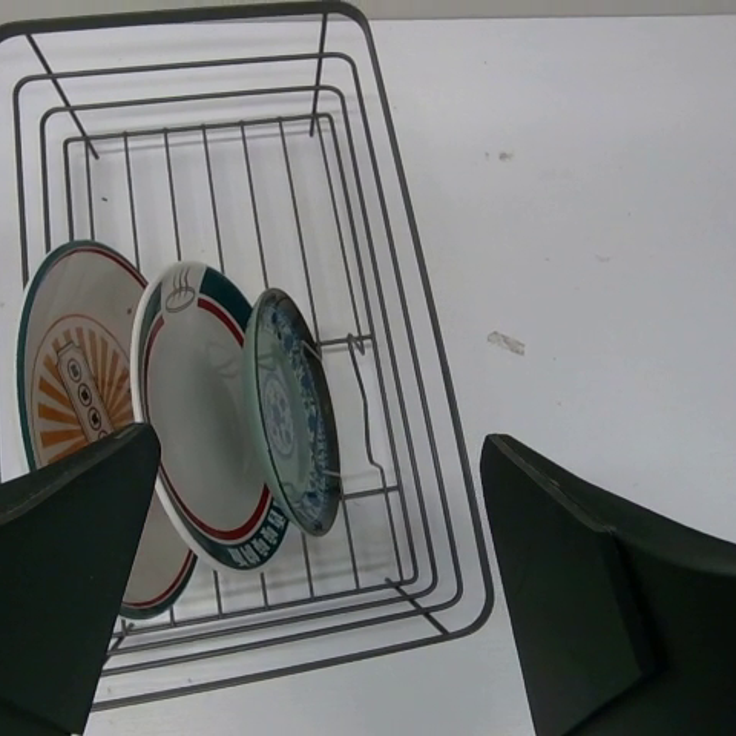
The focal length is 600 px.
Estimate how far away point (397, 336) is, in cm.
46.2
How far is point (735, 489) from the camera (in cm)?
45.3
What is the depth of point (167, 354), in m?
0.315
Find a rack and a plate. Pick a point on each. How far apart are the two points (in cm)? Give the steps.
Rack: pixel (212, 137), depth ≈ 49.1 cm
Plate: pixel (192, 315), depth ≈ 34.6 cm
Offset in the image plane ≈ 16.1 cm
Depth offset = 49.1 - 34.6 = 14.5 cm
Total distance = sqrt(offset in the image plane^2 + depth offset^2) = sqrt(16.1^2 + 14.5^2) = 21.7 cm
